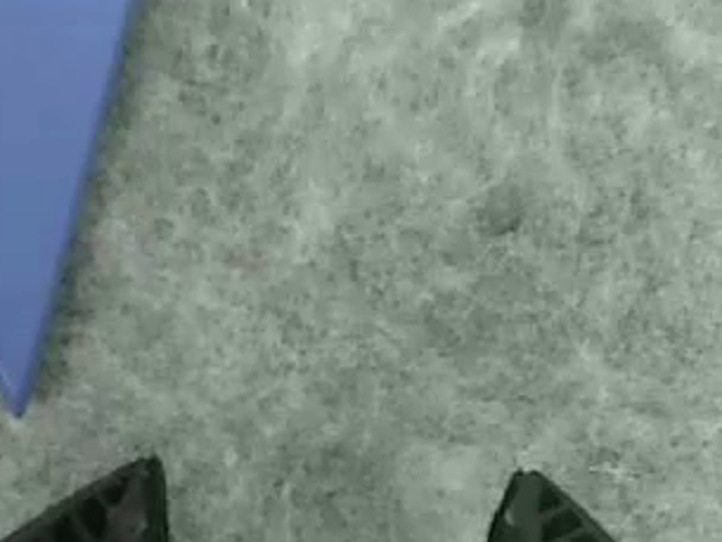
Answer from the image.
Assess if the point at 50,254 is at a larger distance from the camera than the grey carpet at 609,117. Nope
